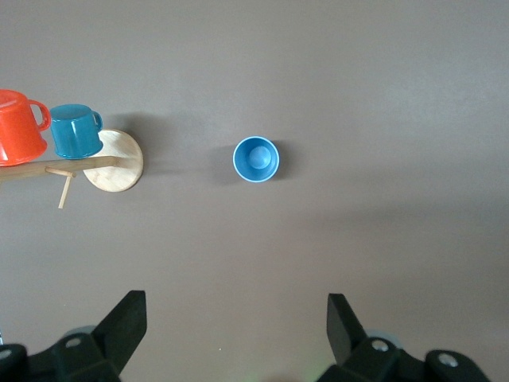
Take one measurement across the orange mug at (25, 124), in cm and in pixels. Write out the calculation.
Real span ≈ 8.2 cm
Opposite edges: (25, 95), (25, 162)
Span in the image = 162 - 95 = 67 px
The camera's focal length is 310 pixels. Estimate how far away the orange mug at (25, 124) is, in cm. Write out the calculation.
Distance from the camera = focal length · real span / span in the image = 310 · 8.2 / 67 = 37.9 cm
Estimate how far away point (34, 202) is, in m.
0.672
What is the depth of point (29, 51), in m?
0.620
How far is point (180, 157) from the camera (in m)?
0.638
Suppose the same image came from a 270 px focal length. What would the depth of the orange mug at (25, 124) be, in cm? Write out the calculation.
Distance from the camera = focal length · real span / span in the image = 270 · 8.2 / 67 = 33.0 cm
